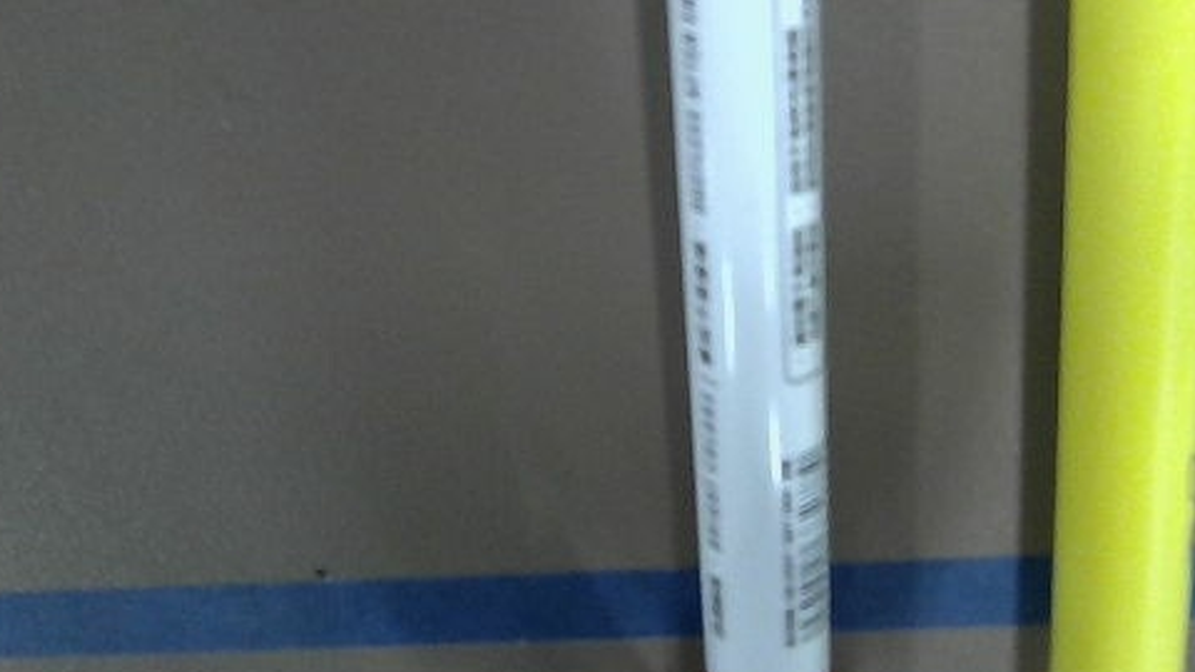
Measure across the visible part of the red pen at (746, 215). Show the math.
Physical span ≈ 1.5 cm
Endpoints: (680, 216), (822, 214)
Apparent span = √((822 − 680)² + (216 − 214)²) = 142 px
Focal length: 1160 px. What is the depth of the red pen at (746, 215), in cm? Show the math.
Distance = focal length × physical span ÷ apparent span = 1160 × 1.5 ÷ 142 = 12.3 cm
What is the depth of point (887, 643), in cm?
15.1
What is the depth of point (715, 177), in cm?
12.1
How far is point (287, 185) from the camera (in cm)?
13.6
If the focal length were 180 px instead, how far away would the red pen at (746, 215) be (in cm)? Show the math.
Distance = focal length × physical span ÷ apparent span = 180 × 1.5 ÷ 142 = 1.9 cm
